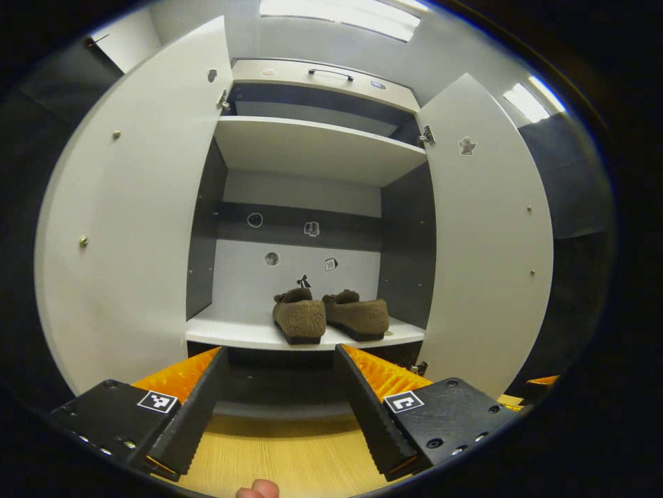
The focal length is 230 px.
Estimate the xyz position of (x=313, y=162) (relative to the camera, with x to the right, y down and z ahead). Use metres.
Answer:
(-0.037, -0.247, 0.521)

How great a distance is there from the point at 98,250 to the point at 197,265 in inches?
11.94

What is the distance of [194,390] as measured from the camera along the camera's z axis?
0.072 metres

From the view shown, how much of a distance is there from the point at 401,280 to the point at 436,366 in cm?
26.3

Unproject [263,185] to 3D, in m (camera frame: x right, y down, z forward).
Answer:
(-0.183, -0.201, 0.570)

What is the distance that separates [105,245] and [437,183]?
53.5 centimetres

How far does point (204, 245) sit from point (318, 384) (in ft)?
1.697

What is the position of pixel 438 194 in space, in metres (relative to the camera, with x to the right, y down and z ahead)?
(0.230, -0.128, 0.417)

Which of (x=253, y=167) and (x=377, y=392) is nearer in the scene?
(x=377, y=392)

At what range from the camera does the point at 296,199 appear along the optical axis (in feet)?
1.951

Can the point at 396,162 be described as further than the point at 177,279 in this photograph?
Yes

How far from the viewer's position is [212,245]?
49.5cm

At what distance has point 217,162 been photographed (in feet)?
1.418

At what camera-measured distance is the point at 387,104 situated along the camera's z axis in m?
0.424

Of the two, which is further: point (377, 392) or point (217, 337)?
point (217, 337)

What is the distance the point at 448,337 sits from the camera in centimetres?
35.0

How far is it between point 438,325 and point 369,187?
47.7cm

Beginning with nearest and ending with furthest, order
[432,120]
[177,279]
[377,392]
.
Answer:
[377,392]
[177,279]
[432,120]

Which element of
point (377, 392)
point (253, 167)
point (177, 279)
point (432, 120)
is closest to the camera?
point (377, 392)

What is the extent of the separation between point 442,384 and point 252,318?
0.443m

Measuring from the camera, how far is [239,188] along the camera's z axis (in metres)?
0.551

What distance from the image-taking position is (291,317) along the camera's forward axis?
0.313m

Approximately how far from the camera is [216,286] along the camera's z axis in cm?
53.4
